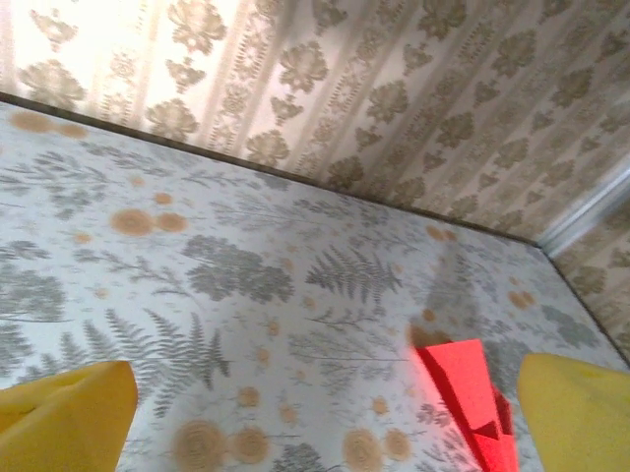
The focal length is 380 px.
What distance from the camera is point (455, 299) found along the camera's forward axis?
0.58 metres

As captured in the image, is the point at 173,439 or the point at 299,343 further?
the point at 299,343

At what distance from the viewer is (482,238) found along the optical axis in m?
0.77

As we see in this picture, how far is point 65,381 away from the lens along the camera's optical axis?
0.08 meters

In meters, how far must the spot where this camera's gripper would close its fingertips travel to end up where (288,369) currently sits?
0.30

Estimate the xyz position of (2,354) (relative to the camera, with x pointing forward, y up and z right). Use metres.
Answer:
(0.278, -0.086, -0.232)

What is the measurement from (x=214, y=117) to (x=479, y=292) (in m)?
0.50

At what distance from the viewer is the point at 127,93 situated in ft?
1.62

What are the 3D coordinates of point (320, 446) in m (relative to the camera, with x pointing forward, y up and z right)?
(0.336, -0.186, 0.002)

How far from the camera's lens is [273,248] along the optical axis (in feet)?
1.58

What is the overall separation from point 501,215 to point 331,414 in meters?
0.63

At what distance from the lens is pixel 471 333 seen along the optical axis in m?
0.54

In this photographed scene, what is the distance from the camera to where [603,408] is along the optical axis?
6.7 centimetres

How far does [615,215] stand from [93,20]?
980 mm

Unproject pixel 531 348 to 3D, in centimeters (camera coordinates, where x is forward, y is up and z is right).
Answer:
(58.3, -17.2, 32.6)

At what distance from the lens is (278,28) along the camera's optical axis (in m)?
0.47

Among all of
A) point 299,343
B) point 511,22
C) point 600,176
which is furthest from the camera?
point 600,176

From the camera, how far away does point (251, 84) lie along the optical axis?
0.52 m

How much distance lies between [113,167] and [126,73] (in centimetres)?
12.5

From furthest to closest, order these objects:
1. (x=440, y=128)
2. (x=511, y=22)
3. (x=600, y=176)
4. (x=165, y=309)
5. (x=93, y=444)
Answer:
1. (x=600, y=176)
2. (x=440, y=128)
3. (x=511, y=22)
4. (x=165, y=309)
5. (x=93, y=444)

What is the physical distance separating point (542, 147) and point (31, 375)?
0.80m

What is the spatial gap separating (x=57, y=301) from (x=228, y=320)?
0.15 metres

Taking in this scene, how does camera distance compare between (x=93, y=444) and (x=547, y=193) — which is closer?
(x=93, y=444)

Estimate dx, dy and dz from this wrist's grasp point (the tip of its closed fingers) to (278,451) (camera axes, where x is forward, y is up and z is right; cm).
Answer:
(22.3, -14.5, -3.5)

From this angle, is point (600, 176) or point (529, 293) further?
point (600, 176)

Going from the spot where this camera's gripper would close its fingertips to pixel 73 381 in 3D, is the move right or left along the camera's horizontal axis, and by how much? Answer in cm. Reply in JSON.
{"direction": "left", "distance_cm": 5.4}

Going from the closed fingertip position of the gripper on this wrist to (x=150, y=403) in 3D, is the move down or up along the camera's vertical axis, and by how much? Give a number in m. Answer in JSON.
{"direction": "down", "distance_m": 0.097}
